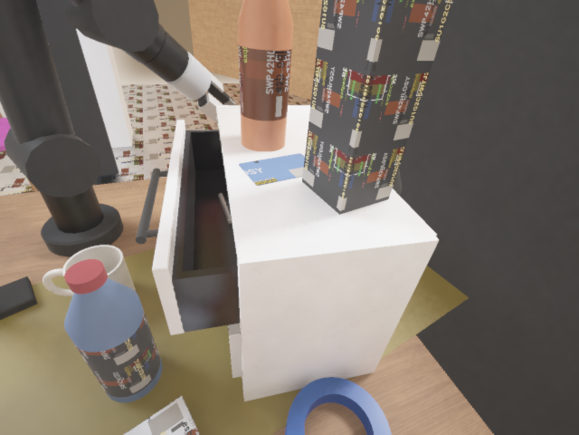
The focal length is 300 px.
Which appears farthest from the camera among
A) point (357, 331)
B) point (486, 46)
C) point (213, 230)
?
point (486, 46)

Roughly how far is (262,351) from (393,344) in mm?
230

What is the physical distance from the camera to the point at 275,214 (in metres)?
0.274

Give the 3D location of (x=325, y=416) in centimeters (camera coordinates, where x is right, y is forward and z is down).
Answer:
(4.3, 35.5, 23.7)

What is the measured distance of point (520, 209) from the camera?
52.9cm

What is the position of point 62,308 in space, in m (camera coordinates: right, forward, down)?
(-0.339, 0.443, 0.136)

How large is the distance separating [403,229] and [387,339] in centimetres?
15.7

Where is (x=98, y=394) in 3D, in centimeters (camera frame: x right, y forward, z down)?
(-22.9, 35.5, 21.2)

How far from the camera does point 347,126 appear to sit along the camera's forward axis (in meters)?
0.240

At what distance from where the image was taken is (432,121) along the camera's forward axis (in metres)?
0.672

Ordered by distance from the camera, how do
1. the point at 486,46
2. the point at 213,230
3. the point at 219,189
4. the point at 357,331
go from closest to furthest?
the point at 357,331 → the point at 213,230 → the point at 219,189 → the point at 486,46

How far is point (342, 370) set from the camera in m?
0.373

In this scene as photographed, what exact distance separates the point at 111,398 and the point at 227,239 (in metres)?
0.227

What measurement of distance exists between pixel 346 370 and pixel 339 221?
0.712 feet

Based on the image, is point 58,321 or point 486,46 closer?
point 58,321

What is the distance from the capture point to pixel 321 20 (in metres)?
0.236

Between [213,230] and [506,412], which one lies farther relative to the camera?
[506,412]

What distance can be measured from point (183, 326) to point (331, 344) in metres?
0.159

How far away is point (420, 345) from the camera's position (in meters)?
0.438

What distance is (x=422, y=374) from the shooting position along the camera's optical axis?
0.404 meters

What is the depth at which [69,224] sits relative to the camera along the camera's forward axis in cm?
51.2

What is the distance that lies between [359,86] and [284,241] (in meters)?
0.131

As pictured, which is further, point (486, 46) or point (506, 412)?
point (506, 412)
